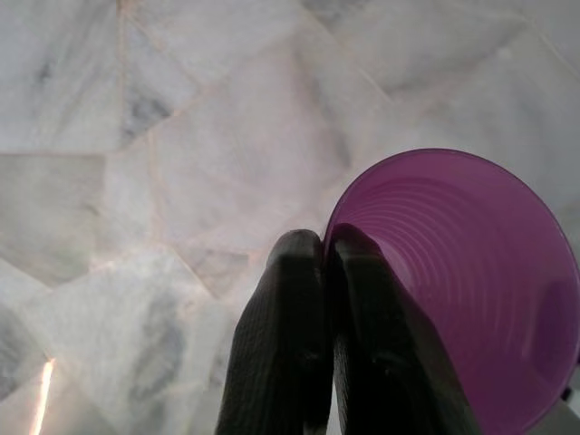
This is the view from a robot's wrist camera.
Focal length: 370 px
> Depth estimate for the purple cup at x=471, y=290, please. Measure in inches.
About 5in
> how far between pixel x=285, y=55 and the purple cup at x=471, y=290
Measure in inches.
About 24in
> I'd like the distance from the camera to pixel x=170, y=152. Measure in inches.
About 26in
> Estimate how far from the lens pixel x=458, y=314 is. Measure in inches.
About 5in
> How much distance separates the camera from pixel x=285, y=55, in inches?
About 25in
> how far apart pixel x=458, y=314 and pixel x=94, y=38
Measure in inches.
About 32in
